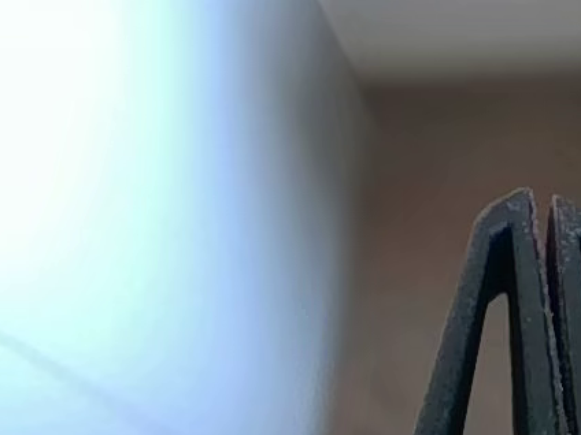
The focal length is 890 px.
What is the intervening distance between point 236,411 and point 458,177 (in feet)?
1.384

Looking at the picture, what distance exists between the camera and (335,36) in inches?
41.13

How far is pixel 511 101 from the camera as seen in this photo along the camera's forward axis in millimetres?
1092

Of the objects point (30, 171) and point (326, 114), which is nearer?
point (30, 171)

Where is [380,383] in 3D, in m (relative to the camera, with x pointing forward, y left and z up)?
(0.963, -0.099, -0.180)

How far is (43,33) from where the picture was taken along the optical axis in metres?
0.574

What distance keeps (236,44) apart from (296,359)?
319 mm

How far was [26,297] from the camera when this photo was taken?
1.832 feet

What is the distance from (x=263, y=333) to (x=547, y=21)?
0.459 meters

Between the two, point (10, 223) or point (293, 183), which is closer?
point (10, 223)

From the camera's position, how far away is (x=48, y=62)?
0.579 meters

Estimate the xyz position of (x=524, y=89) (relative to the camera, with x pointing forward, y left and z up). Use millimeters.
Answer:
(1091, -292, 161)

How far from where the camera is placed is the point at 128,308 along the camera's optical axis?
65.3cm

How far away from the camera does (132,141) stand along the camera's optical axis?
0.660m

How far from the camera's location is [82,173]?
610 millimetres

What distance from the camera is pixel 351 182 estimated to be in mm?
1091

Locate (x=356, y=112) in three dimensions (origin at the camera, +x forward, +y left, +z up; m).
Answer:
(1.118, -0.086, 0.130)

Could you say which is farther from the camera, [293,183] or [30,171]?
[293,183]

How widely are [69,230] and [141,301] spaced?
0.095m

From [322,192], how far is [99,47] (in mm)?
416

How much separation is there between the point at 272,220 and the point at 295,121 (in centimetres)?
12.2
